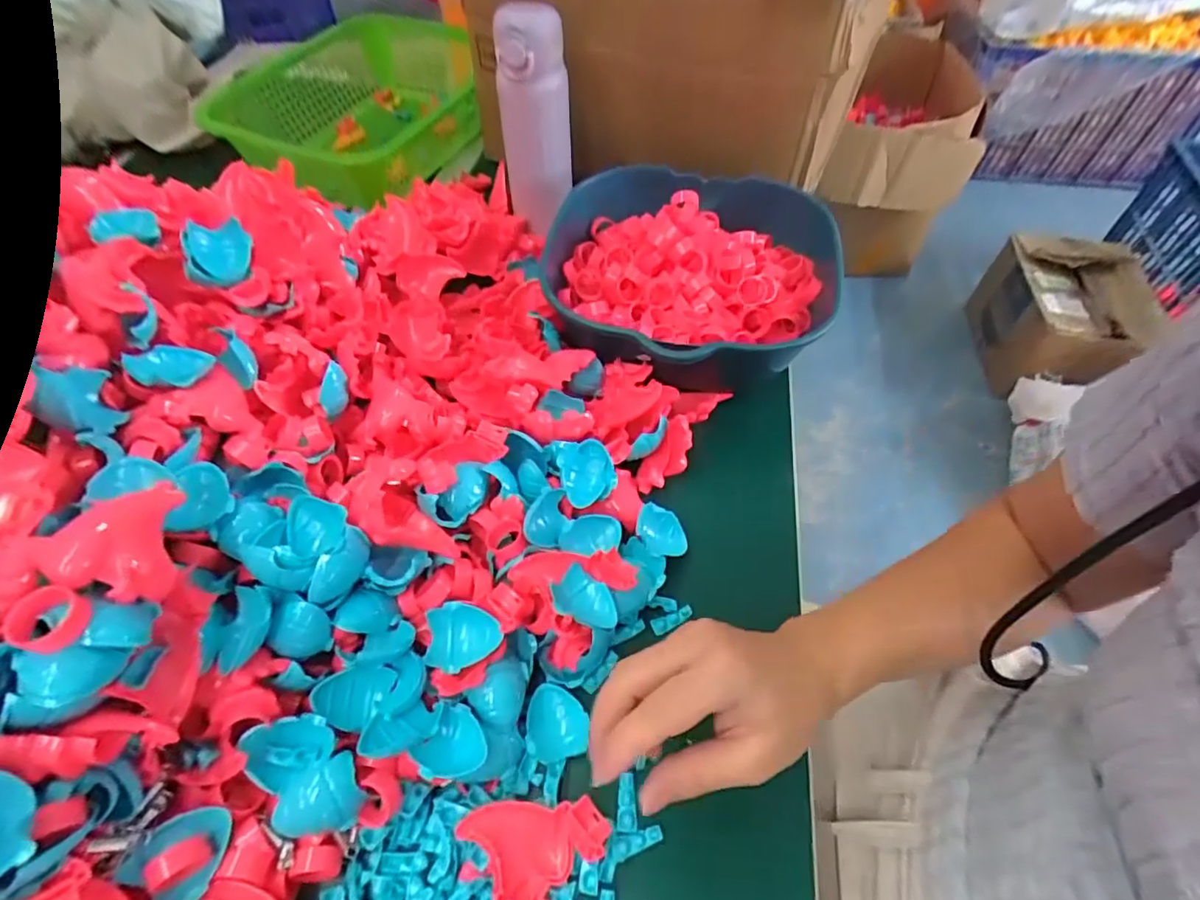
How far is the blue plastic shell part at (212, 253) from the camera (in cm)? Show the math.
Opposite edges: (182, 249), (253, 249)
Real size ≈ 5.0 cm
Size in pixels = 253 − 182 = 71 px
Focal length ≈ 570 px
Distance from the camera = focal length × real size / size in pixels = 570 × 5.0 / 71 = 40.1 cm
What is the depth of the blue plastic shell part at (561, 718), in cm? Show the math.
Opposite edges: (551, 683), (551, 764)
Real size ≈ 5.0 cm
Size in pixels = 764 − 683 = 81 px
Distance from the camera = focal length × real size / size in pixels = 570 × 5.0 / 81 = 35.2 cm
